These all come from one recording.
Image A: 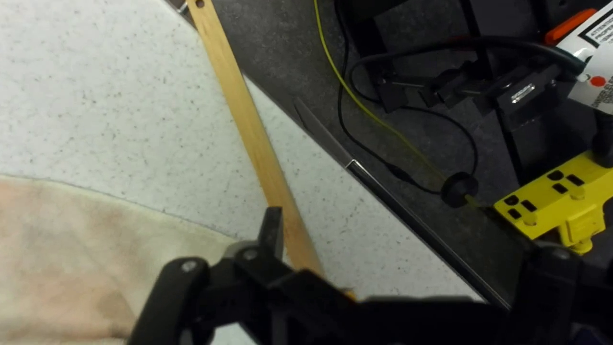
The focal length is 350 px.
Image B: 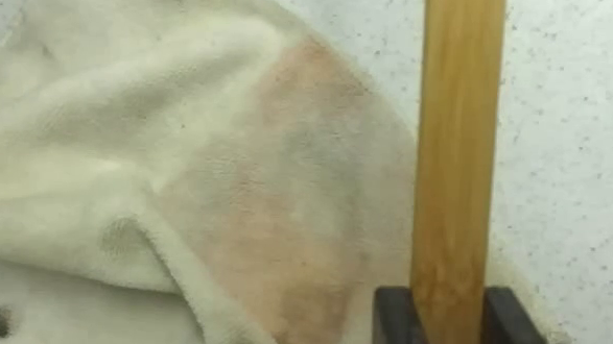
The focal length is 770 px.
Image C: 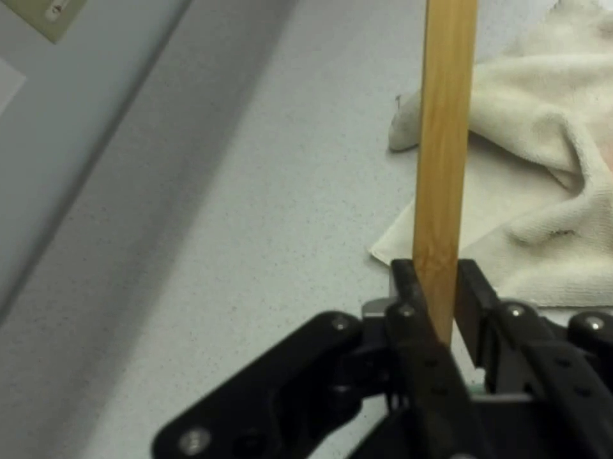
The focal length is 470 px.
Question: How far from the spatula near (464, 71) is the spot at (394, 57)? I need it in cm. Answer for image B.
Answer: 16.6 centimeters

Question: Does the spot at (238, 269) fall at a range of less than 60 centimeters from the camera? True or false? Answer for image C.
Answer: true

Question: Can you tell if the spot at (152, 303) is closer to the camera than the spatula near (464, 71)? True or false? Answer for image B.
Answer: false

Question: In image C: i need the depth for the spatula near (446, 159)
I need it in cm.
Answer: 15.2 centimeters

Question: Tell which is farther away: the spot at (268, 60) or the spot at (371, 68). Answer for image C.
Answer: the spot at (268, 60)

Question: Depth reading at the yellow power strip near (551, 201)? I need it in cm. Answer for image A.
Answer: 26.2 centimeters

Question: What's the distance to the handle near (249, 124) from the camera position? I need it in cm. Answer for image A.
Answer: 21.1 centimeters

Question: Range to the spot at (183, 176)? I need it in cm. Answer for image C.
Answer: 54.5 centimeters

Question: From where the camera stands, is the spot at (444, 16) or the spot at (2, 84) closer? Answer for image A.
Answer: the spot at (2, 84)

